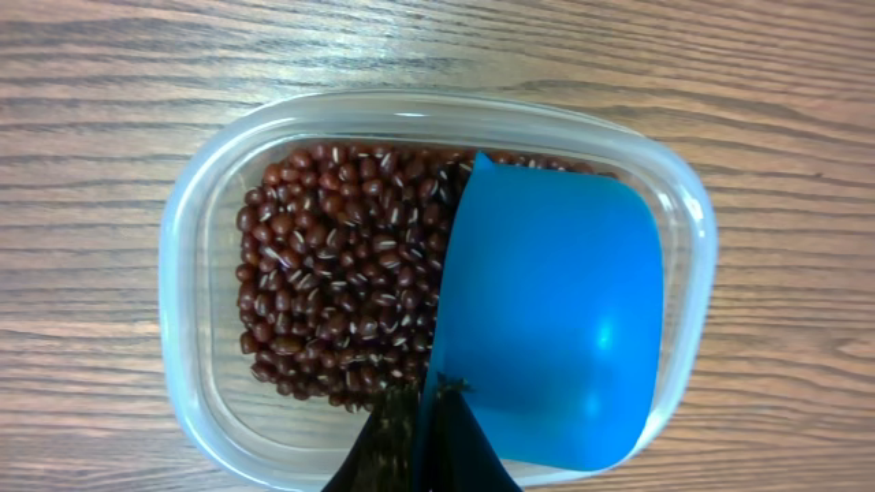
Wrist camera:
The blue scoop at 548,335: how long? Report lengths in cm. Along its longest axis, the blue scoop at 548,335 measures 7.0 cm.
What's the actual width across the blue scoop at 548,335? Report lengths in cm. The real-world width of the blue scoop at 548,335 is close to 4.8 cm.
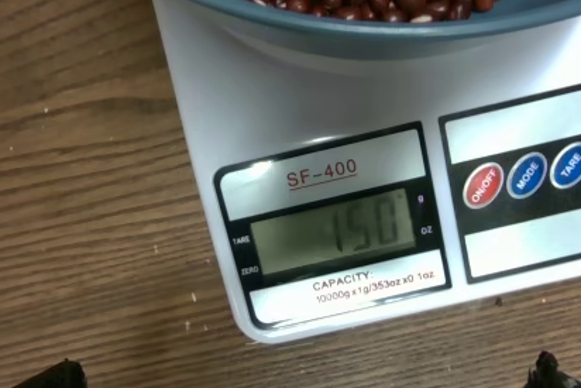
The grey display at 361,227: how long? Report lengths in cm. Along its longest axis, the grey display at 361,227 measures 5.1 cm.
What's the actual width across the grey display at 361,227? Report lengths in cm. The real-world width of the grey display at 361,227 is close to 1.8 cm.
